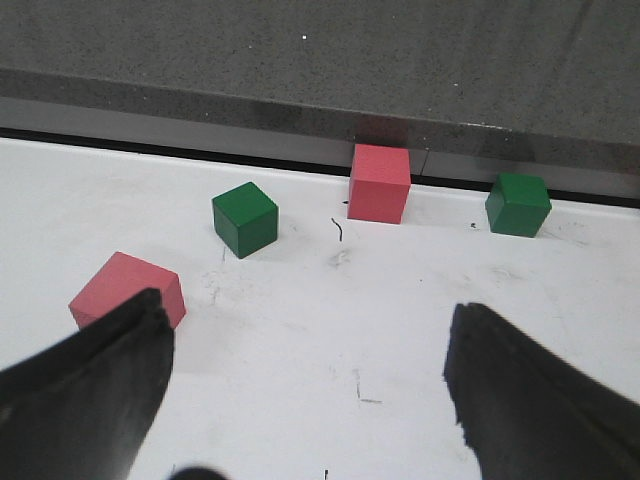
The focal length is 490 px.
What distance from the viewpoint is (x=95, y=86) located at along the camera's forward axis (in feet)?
1.748

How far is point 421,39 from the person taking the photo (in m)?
0.653

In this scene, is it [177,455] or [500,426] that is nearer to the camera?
[500,426]

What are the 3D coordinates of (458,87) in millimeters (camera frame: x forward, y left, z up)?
(574, -161, 152)

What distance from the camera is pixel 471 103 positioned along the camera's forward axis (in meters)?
0.552

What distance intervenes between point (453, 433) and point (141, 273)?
27.6cm

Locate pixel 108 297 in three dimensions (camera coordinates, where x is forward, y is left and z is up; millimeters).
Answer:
(380, 163, -61)

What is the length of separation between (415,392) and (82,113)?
0.465m

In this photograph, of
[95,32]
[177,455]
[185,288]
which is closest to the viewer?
[177,455]

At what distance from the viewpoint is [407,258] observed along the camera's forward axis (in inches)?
19.97

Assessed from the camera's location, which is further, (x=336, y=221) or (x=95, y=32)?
(x=95, y=32)

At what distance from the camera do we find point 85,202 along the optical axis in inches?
20.72

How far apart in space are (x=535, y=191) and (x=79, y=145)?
526 mm

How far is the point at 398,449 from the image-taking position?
369 millimetres

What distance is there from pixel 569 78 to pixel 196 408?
563mm

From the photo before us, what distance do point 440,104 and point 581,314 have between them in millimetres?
258

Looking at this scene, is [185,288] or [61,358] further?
[185,288]

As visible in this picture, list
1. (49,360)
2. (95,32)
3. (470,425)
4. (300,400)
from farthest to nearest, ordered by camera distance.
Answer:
(95,32)
(300,400)
(470,425)
(49,360)

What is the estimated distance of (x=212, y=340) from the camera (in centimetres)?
42.0

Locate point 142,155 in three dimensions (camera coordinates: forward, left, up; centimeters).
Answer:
(58.6, 21.2, 7.4)

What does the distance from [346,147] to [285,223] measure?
0.388 feet

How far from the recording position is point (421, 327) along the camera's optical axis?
449 mm

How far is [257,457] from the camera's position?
35.6cm
